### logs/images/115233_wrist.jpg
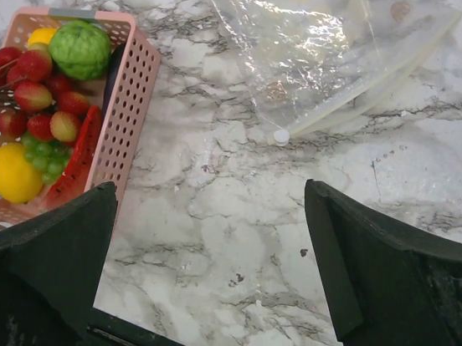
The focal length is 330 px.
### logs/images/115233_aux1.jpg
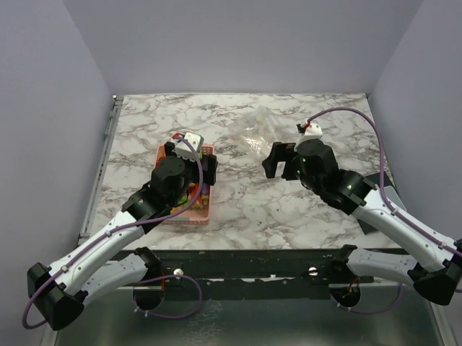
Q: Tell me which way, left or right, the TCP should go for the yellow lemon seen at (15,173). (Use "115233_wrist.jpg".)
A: I'm going with left.
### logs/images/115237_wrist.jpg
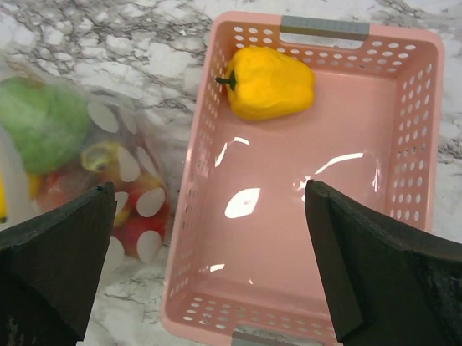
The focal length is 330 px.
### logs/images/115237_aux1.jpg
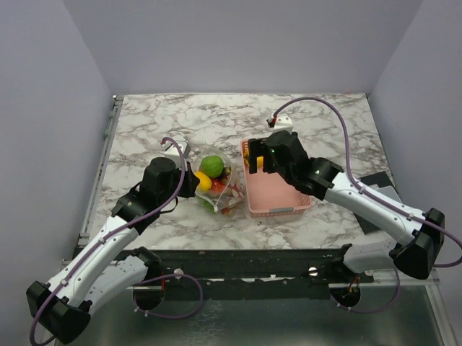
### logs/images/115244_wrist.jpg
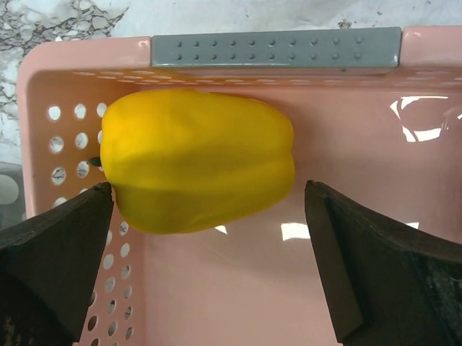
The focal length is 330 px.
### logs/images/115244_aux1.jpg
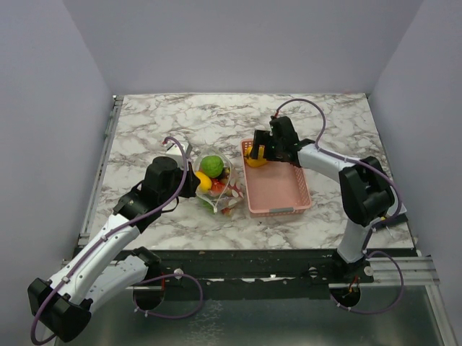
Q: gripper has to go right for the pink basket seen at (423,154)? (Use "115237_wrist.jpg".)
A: Yes
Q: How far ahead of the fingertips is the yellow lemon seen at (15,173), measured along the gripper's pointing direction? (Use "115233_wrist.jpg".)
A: The yellow lemon seen at (15,173) is 0.170 m ahead.
